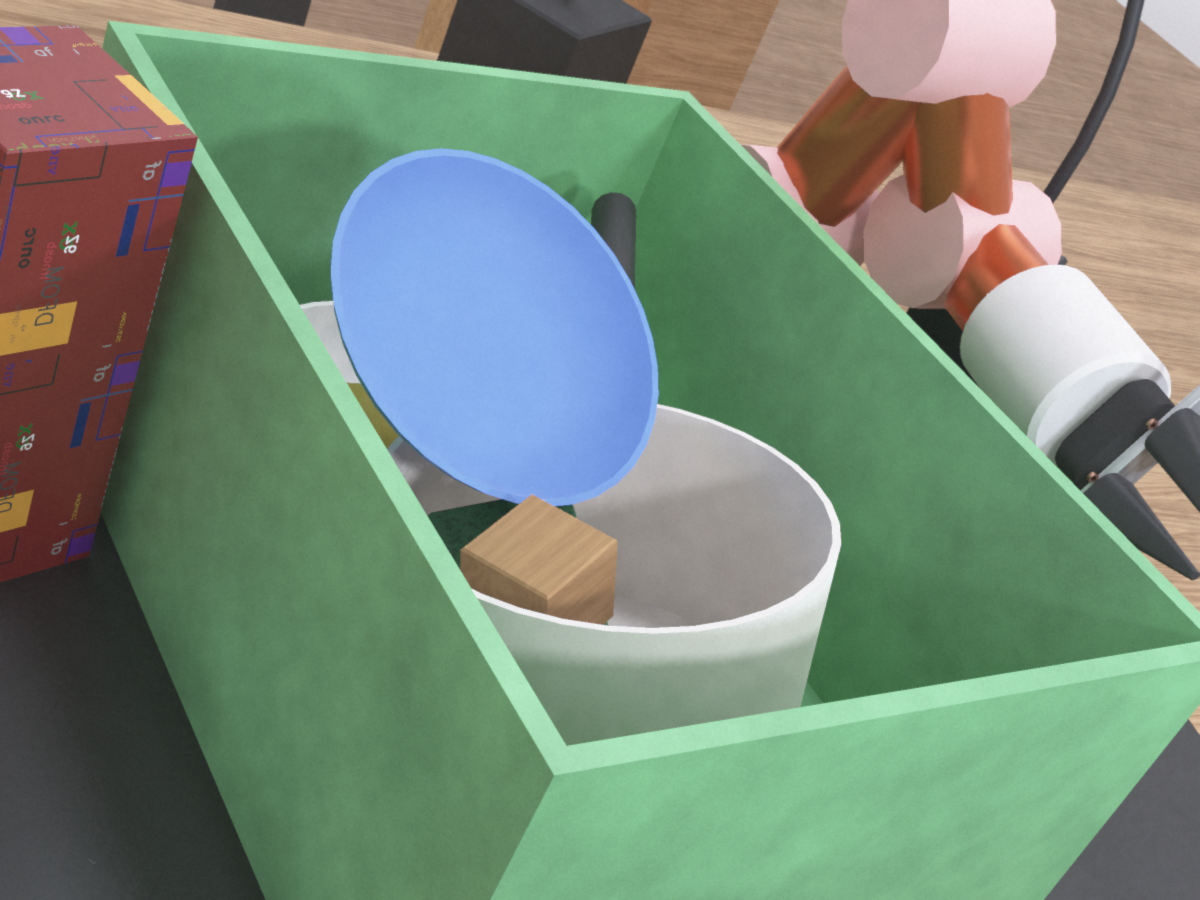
(1) Depth reading at the bowl seen at (x=493, y=327)? Reply in plain English.
Solution: As far as I can tell, the bowl seen at (x=493, y=327) is 25.9 in from the camera.
(2) Using depth, how far is point (x=326, y=262) from point (x=359, y=252)? Reply in plain English.
Solution: distance from point (x=326, y=262) to point (x=359, y=252) is roughly 7.1 in
(3) what is distance of the cube seen at (x=544, y=563) to the camera
Reply in plain English.
Solution: The cube seen at (x=544, y=563) sits 22.0 in from the camera.
(4) Does the camera see point (x=326, y=262) at a greater distance than point (x=359, y=252)? Yes or no?
Solution: Yes.
(5) Camera distance of point (x=421, y=483)? Reply in plain English.
Solution: The estimated depth of point (x=421, y=483) from the camera is 25.4 in.
